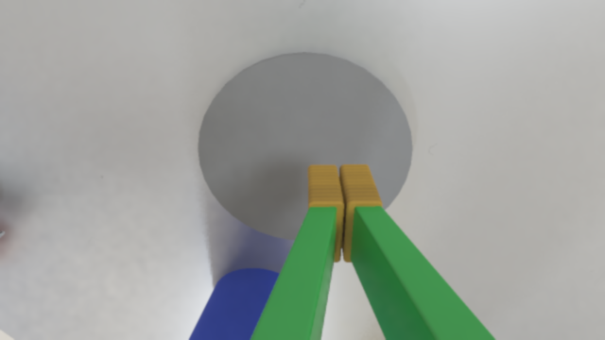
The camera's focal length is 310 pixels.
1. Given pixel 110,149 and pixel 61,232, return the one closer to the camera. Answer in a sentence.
Pixel 110,149 is nearer the lens.
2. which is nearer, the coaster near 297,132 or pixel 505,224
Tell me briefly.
The coaster near 297,132, I think.
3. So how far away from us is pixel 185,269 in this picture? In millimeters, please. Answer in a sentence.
Its depth is about 186 millimeters.
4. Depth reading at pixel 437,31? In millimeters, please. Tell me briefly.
Depth: 114 millimeters.
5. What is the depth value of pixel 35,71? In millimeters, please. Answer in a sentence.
Pixel 35,71 sits about 124 millimeters away.
